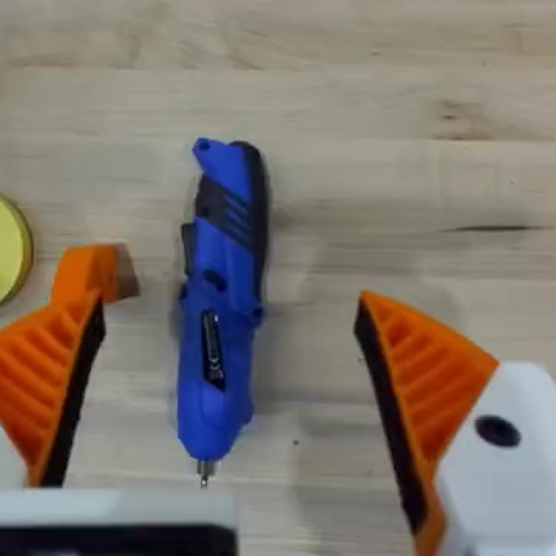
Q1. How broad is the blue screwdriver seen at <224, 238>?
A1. About 5.2 centimetres

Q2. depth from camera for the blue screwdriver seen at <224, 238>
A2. About 34.8 centimetres

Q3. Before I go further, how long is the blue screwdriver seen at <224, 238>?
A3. About 19.8 centimetres

